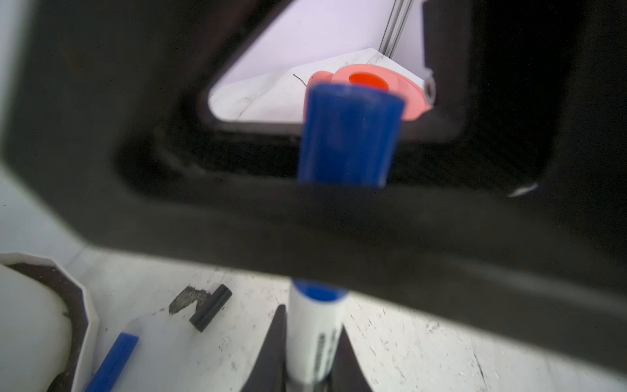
Estimate the camera's range to pixel (x=282, y=98). [cm]
Roughly 37.8 cm.
Depth to pixel (x=251, y=96), please. [cm]
Roughly 36.6 cm.
Work out how far pixel (x=206, y=292) is from the camera's viewpoint. [cm]
Roughly 19.6 cm.
